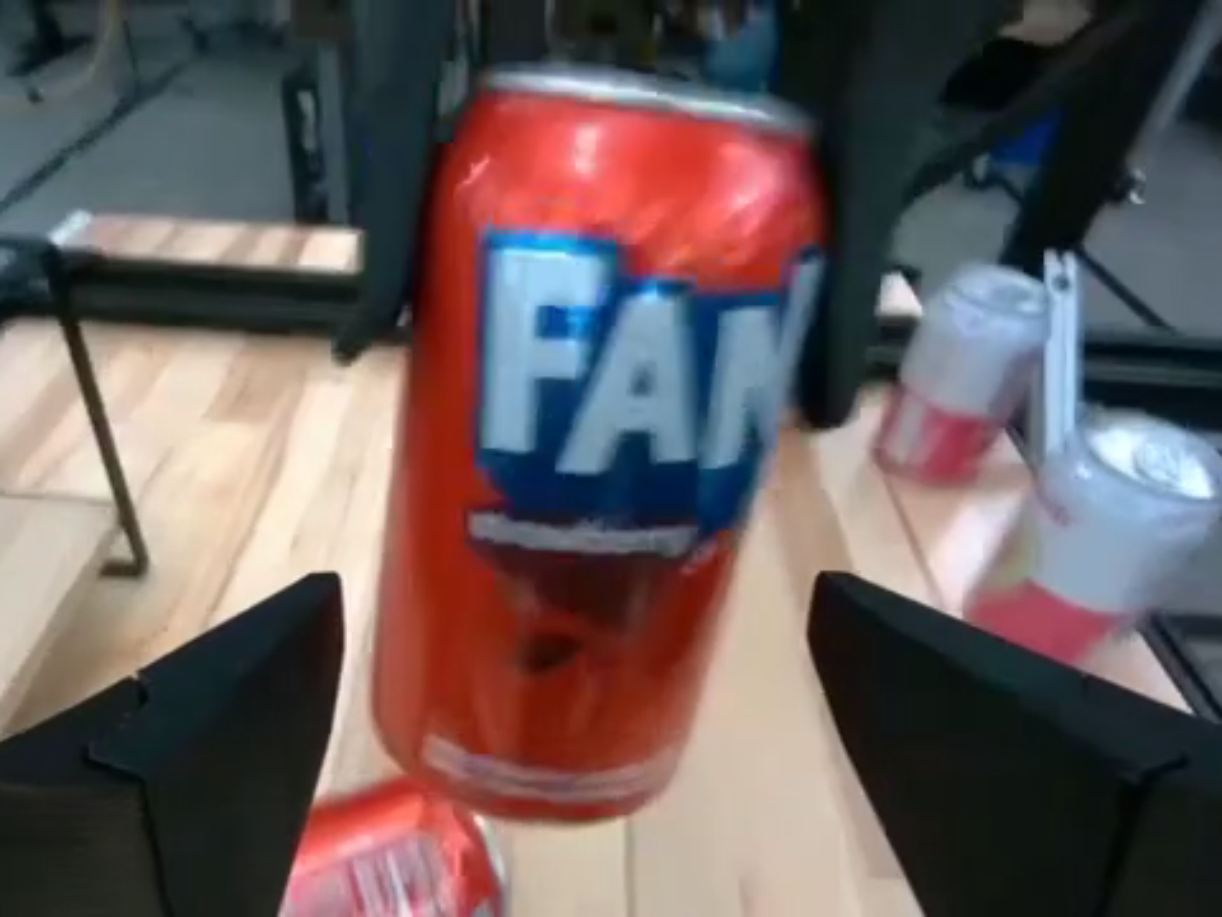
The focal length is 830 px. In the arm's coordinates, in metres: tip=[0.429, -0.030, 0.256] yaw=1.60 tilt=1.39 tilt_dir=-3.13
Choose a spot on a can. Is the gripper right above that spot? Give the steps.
Can: at (1131, 497)
Going straight down, the gripper lands at: (577, 610)
Error right in the picture ~ 0.263 m
Error up in the picture ~ 0.205 m
Picture right, in the arm's axes = (cos(yaw), sin(yaw)) = (cos(1.60), sin(1.60)) = (-0.029, 1.000)
Picture up, in the arm's axes = (-sin(yaw), cos(yaw)) = (-1.000, -0.029)
Move = error right * picture right + error up * picture up = 0.263 * (-0.029, 1.000) + 0.205 * (-1.000, -0.029) = (-0.213, 0.257) m
New position = tip + move = (0.429, -0.030) + (-0.213, 0.257) = (0.216, 0.227) m
Length of the move = sqrt((-0.213)**2 + 0.257**2) = 0.334 m
Lined up (within 0.02 m)? 0.334 >= 0.02, so no
